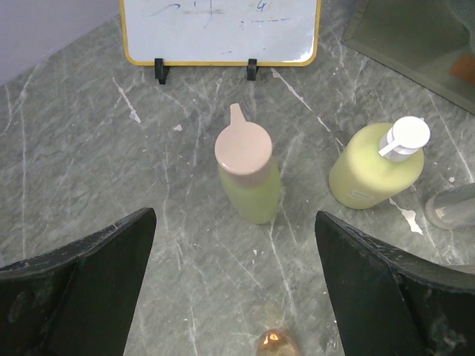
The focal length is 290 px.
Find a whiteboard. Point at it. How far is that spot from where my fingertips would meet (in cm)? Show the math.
Where the fingertips would meet: at (239, 216), depth ≈ 14.9 cm
Whiteboard: at (185, 33), depth ≈ 44.3 cm
Forward = object depth − fingertip depth = 44.3 − 14.9 = 29.4 cm
Right of the fingertips ≈ -7.9 cm
Down from the fingertips ≈ -24.4 cm
Straight-line distance = √(forward² + right² + down²) = √(29.4² + (-7.9)² + (-24.4)²) = 39.0 cm
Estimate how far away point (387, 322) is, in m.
0.078
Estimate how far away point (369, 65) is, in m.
0.455
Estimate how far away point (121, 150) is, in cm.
45.4
